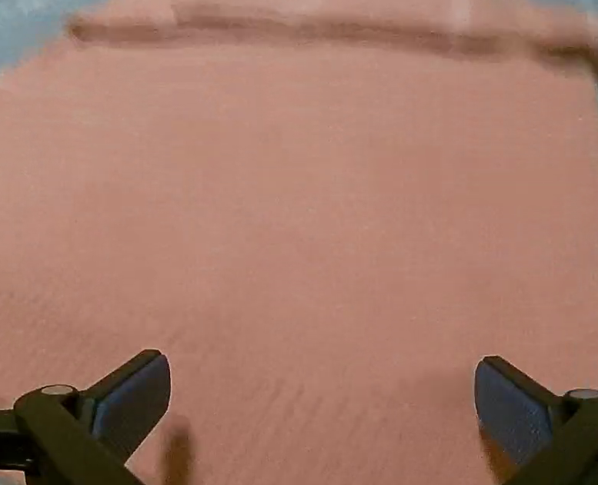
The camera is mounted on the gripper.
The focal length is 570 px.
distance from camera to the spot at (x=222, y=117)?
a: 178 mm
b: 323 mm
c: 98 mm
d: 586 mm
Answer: b
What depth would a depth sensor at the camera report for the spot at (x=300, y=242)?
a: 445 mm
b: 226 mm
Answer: b
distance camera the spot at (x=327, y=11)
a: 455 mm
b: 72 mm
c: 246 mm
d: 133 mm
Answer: a
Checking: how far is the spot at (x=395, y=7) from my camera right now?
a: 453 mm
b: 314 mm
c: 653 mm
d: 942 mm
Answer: a
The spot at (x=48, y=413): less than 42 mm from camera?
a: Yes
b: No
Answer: b
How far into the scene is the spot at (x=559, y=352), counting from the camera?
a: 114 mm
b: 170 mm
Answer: b
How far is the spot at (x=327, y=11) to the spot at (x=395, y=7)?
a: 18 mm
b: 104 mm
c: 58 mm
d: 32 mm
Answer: c
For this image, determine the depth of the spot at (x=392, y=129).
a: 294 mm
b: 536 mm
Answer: a
